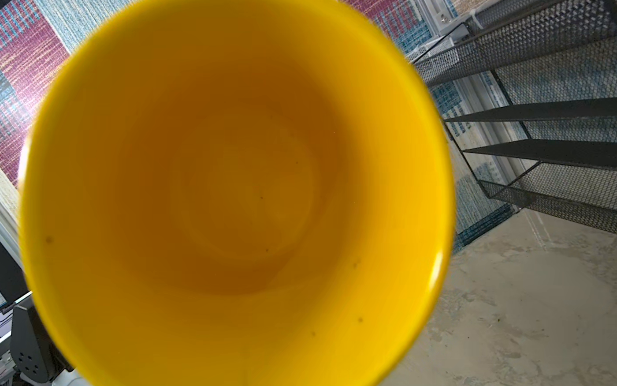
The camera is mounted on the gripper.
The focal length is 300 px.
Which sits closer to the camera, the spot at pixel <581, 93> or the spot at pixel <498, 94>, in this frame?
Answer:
The spot at pixel <581, 93>.
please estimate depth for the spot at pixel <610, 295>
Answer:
18.8 in.
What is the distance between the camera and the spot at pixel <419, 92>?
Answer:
2.2 in.
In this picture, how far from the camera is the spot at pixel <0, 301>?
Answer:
24.7 in.
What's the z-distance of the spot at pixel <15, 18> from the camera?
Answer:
20.6 in.
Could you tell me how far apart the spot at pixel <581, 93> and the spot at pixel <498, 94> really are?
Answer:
5.1 in.
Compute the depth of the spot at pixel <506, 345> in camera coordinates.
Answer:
19.1 in.
